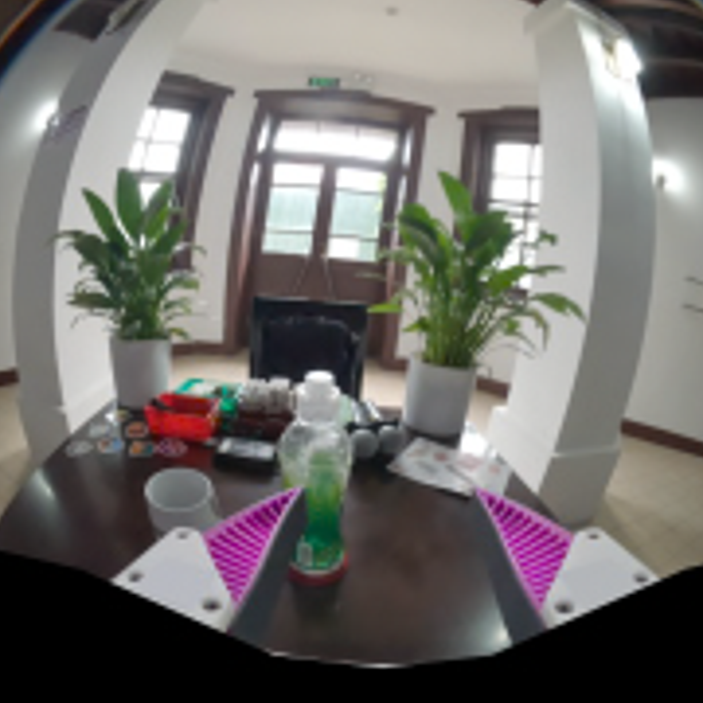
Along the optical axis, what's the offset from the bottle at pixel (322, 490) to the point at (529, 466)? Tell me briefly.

About 3.2 ft further away.

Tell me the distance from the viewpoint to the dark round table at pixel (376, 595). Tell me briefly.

1.0 ft.

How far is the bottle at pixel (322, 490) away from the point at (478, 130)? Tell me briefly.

Just about 12.3 ft.

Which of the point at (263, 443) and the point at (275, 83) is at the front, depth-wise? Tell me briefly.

The point at (263, 443), by the look of it.

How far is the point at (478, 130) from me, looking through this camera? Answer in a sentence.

That's 9.3 ft.

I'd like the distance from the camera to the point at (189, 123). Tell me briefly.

Roughly 8.7 ft.

